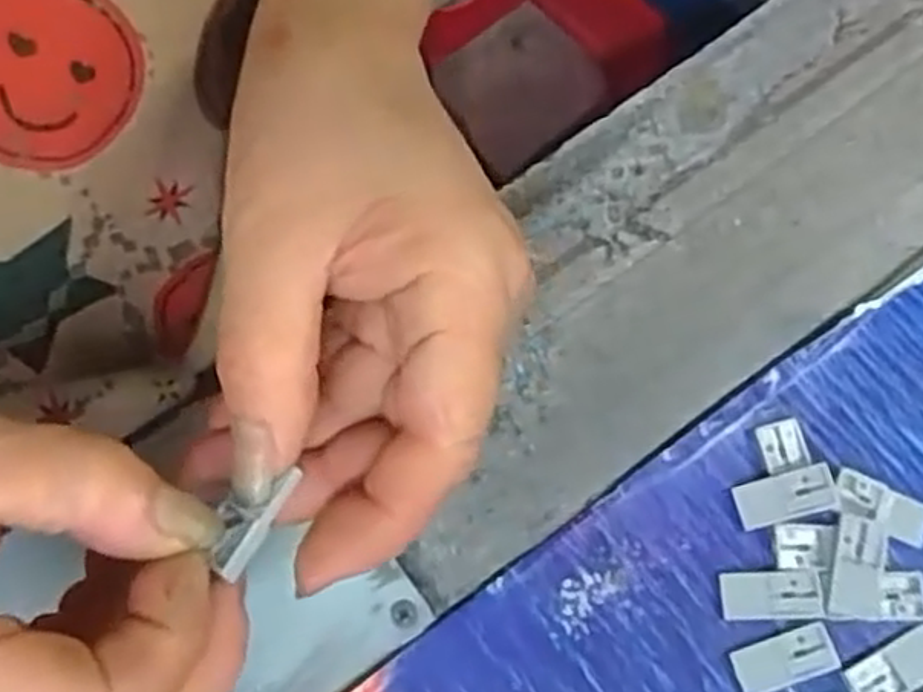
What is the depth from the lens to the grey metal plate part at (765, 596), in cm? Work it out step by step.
Edges: (720, 598), (824, 594)
True span parallel to the image plane ≈ 3.0 cm
Span in pixels = sqrt((824 - 720)^2 + (598 - 594)^2) = 104 px
Focal length ≈ 980 px
Distance = focal length * true span / span in pixels = 980 * 3.0 / 104 = 28.3 cm
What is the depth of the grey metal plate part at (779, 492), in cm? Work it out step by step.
Edges: (735, 508), (836, 483)
True span parallel to the image plane ≈ 3.1 cm
Span in pixels = sqrt((836 - 735)^2 + (508 - 483)^2) = 104 px
Distance = focal length * true span / span in pixels = 980 * 3.1 / 104 = 29.2 cm
